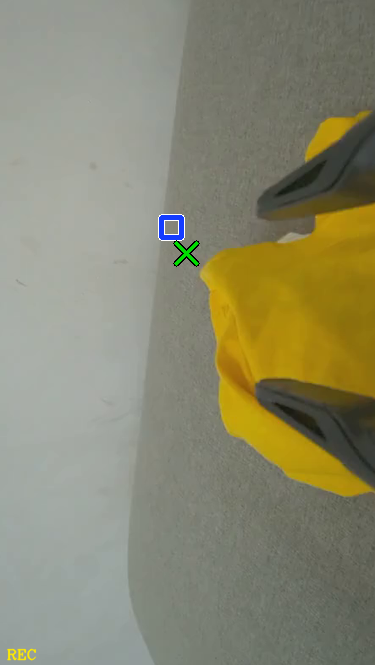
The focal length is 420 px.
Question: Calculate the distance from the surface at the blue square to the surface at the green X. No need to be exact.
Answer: around 0.04 metres

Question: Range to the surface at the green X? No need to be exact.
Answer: around 0.40 metres

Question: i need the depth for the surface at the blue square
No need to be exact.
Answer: around 0.42 metres

